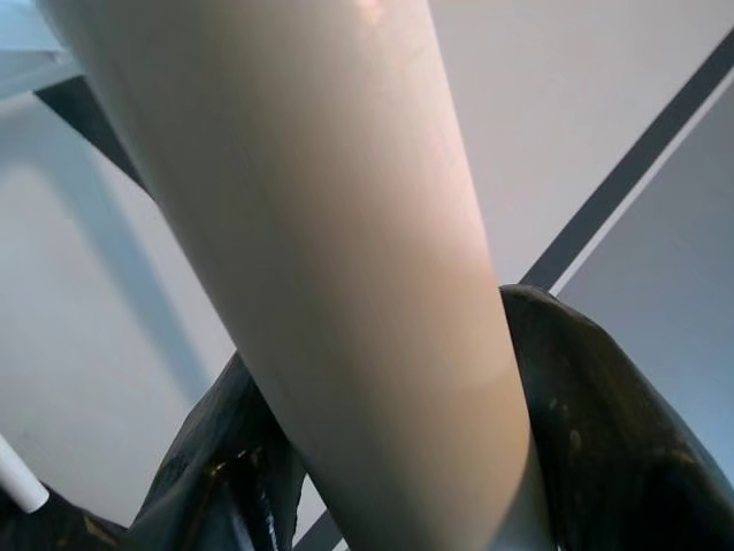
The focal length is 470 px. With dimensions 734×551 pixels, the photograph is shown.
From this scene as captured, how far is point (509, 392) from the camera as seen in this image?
0.06 metres

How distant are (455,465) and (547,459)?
1.4cm

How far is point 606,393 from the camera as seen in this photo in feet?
0.19

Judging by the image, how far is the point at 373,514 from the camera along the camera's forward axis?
0.06 m

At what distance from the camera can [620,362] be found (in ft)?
0.20

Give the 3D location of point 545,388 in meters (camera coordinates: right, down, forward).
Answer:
(0.024, 0.015, 0.062)

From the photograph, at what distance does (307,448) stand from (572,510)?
3.5cm

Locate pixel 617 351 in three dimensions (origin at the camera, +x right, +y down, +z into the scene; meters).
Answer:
(0.034, 0.010, 0.063)

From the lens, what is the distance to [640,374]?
6.2 cm

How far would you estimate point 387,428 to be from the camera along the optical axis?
0.06 metres

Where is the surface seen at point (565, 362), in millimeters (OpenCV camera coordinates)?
(26, 12, 62)

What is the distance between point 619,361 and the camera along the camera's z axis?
0.06 metres

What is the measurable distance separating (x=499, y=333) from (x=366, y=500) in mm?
29

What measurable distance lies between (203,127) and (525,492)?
0.06 m

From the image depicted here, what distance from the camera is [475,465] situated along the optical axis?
0.195 ft

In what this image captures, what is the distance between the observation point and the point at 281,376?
59 mm
